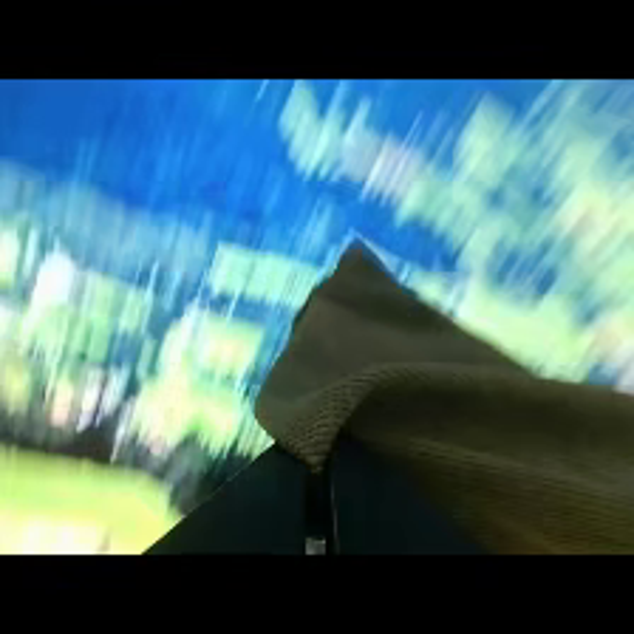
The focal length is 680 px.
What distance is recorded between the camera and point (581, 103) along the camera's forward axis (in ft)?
1.423

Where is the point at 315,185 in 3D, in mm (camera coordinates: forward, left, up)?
(424, -11, 89)

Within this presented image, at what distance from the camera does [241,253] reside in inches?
16.45

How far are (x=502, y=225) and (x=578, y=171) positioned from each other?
0.061m

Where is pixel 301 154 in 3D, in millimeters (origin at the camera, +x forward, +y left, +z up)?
(425, -2, 108)

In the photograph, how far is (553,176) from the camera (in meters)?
0.429

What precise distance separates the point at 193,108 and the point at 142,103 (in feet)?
0.101

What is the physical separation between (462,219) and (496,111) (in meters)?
0.072

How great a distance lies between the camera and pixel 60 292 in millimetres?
410

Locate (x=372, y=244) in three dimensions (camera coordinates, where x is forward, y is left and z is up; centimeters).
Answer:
(42.1, -4.6, 5.1)

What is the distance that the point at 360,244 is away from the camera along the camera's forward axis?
1.379 feet

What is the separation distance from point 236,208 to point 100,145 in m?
0.091

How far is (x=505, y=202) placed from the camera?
1.397 ft

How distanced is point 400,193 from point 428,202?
0.73 inches

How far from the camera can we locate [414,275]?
421 mm

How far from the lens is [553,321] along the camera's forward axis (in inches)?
16.71

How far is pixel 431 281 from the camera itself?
16.57 inches

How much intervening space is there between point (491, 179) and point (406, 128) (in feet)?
0.204
